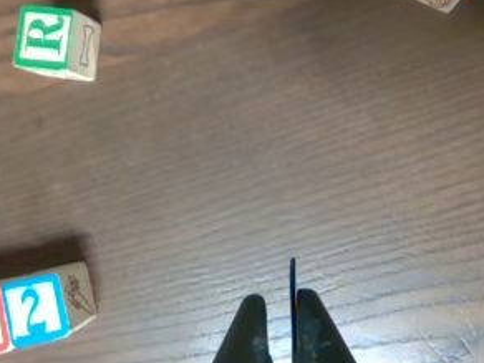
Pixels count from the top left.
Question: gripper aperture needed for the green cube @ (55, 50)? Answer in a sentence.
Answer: The span of the green cube @ (55, 50) from edge to edge is 0.038 m.

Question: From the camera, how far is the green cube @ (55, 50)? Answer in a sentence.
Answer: The green cube @ (55, 50) lies at roughly 0.252 m from the camera.

